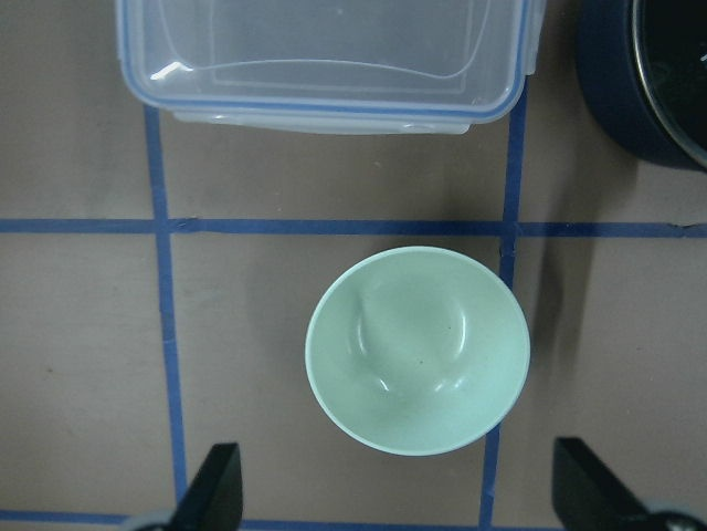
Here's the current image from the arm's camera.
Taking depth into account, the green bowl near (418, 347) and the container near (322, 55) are 204 millimeters apart.
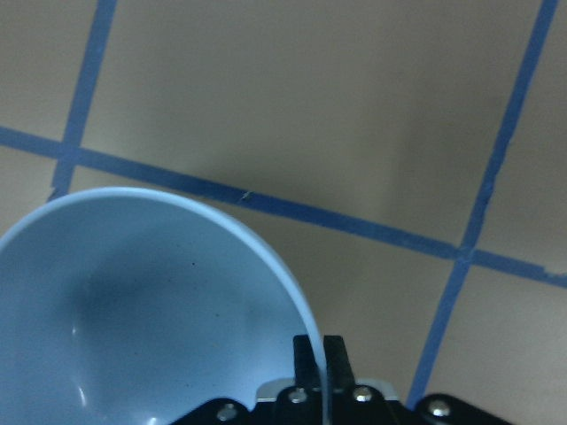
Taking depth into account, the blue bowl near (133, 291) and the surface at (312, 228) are 105 millimeters apart.
